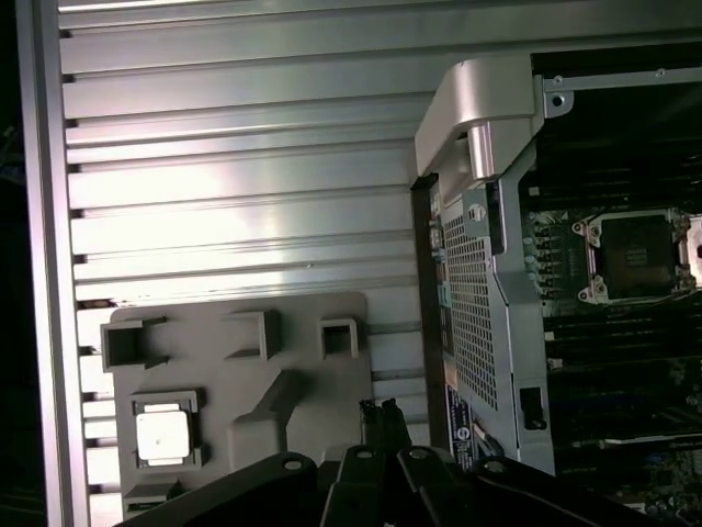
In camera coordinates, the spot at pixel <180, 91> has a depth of 15 inches.
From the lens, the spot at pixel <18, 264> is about 47 inches away.
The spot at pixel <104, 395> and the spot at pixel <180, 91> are 11 inches apart.
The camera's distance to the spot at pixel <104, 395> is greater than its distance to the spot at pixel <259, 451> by 6 inches.
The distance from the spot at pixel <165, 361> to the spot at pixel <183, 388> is 1 inch.
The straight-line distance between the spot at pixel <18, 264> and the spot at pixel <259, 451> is 51 inches.
